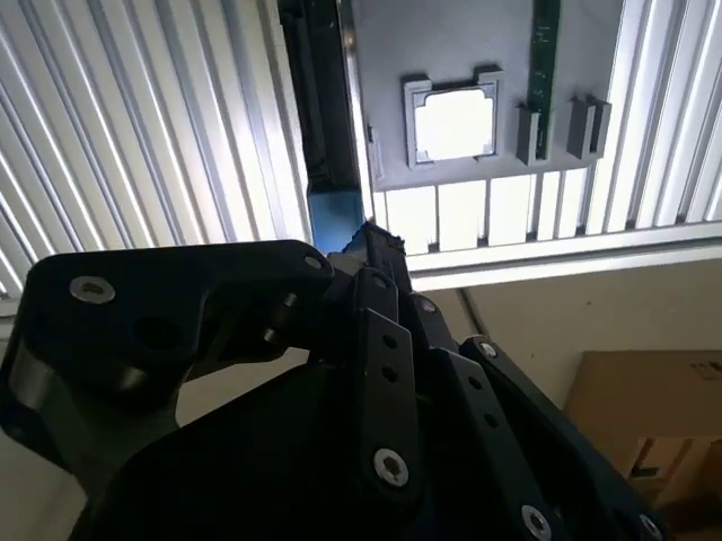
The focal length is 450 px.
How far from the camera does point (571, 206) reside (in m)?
0.350

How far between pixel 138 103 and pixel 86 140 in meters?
0.051

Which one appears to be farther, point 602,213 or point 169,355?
point 602,213

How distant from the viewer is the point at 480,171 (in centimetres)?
32.6

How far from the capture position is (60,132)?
1.033 ft

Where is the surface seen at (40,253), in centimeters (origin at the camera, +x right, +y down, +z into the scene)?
(-26.4, -1.3, 36.6)

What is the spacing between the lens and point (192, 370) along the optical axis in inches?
3.63

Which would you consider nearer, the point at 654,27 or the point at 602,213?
the point at 654,27

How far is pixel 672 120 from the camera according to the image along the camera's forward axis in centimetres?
31.5

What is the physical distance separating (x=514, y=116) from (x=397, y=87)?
0.083 m

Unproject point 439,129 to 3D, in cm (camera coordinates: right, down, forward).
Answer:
(5.4, -9.3, 29.9)

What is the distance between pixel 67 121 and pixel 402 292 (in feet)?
1.002

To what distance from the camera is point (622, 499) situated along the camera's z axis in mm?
81

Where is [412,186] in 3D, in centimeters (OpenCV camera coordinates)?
(4.0, -6.1, 33.3)

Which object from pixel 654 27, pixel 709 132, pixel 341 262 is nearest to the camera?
pixel 341 262

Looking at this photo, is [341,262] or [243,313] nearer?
[243,313]

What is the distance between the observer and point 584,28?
275 millimetres

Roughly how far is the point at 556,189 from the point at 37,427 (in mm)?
351

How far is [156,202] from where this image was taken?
0.346 m

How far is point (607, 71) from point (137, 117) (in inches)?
12.63

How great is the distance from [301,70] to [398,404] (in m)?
0.118

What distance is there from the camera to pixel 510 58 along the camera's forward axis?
28.3 centimetres

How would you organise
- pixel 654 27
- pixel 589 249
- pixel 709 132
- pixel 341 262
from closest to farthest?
1. pixel 341 262
2. pixel 654 27
3. pixel 709 132
4. pixel 589 249
